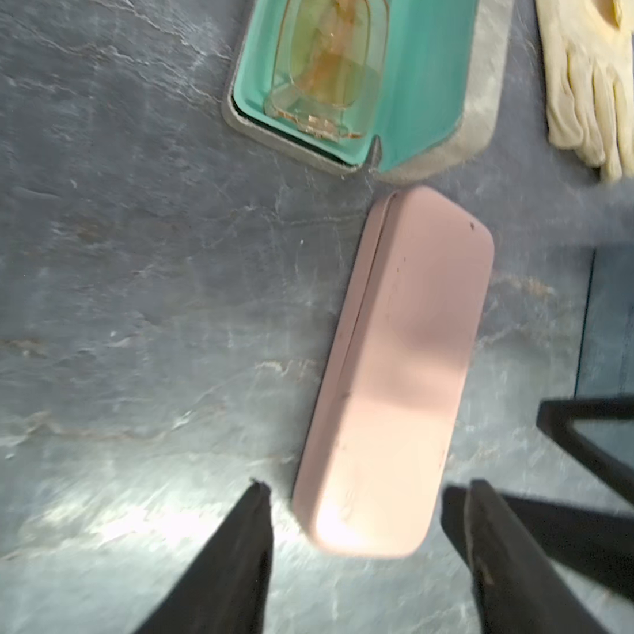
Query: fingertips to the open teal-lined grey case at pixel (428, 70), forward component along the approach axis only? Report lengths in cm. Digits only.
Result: 11.5
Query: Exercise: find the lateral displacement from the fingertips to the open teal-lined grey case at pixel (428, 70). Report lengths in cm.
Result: right 2.8
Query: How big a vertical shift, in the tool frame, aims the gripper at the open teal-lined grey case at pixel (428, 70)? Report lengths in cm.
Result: up 8.9
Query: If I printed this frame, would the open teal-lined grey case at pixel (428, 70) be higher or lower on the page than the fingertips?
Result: higher
